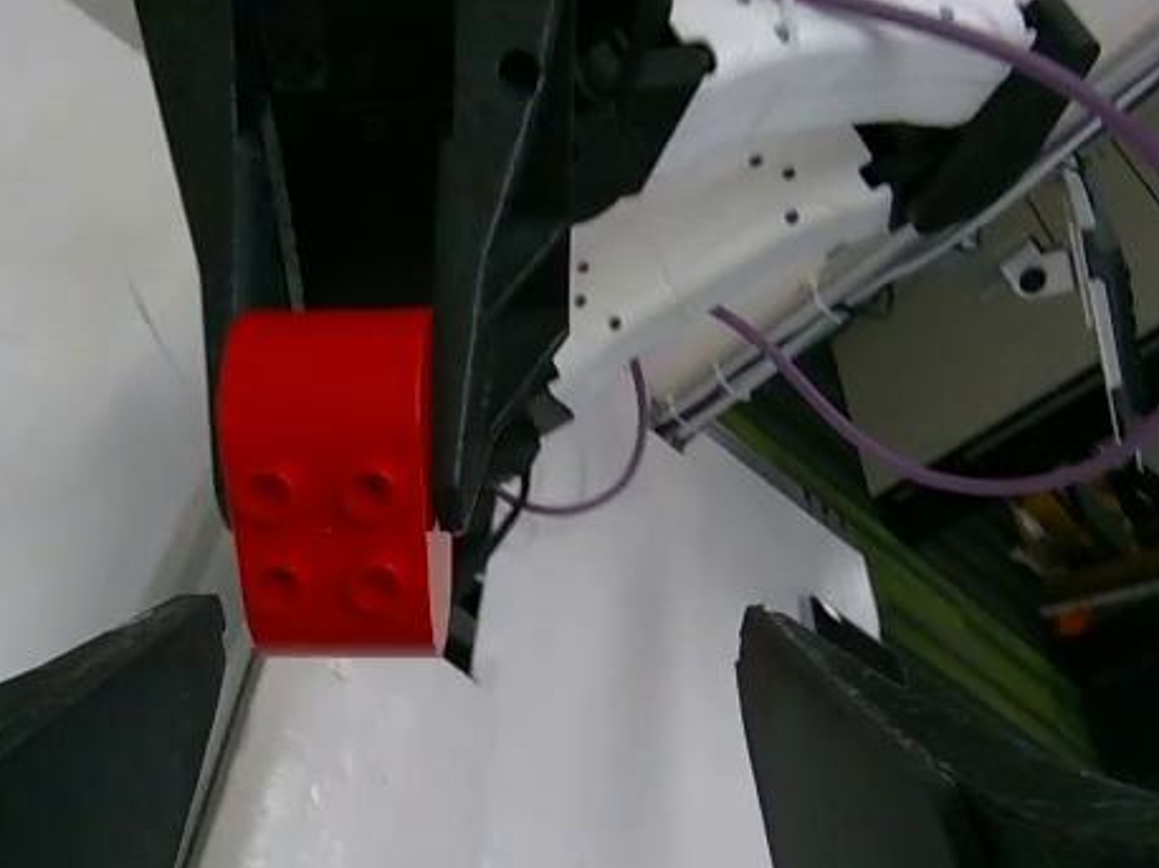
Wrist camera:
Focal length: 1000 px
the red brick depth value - 0.155 m.
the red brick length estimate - 0.056 m.
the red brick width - 0.031 m.
